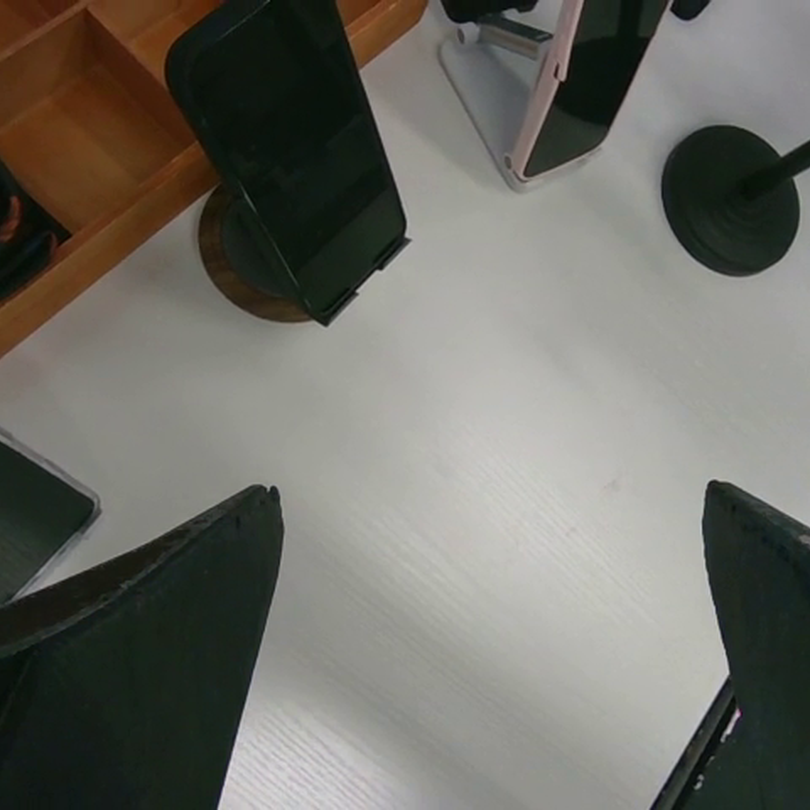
Is the claim 'the phone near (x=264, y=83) is not on the right side of the photo' correct?
yes
Should someone who says the phone appears right of the gripper in the wrist camera view be corrected?
yes
